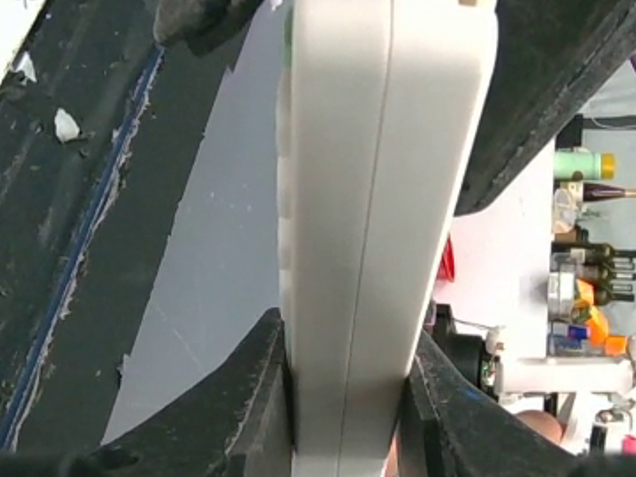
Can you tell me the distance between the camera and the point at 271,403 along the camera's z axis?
0.096 m

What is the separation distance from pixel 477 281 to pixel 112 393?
7.089ft

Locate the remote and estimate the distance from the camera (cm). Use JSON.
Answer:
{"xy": [378, 170], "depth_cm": 7.3}

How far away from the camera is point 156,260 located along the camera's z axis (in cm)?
34.0

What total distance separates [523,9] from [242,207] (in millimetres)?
349

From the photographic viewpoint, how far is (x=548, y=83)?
0.290ft

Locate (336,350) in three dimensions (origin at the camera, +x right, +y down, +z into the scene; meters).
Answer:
(0.003, 0.016, 0.102)

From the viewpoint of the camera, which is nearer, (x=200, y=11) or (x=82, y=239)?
(x=200, y=11)

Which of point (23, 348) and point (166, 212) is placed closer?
point (23, 348)

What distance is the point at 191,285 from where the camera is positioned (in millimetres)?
376

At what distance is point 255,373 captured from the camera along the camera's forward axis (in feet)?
0.346

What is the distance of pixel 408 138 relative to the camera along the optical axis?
0.069 meters

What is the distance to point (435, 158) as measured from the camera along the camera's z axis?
2.82 inches

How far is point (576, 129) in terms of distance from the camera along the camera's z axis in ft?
9.025

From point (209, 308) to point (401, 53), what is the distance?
34.6 cm

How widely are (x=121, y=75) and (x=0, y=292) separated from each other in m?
0.113

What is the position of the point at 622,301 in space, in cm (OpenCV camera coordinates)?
(110.4, 22.7, 244.4)

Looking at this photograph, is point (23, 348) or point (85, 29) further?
point (85, 29)
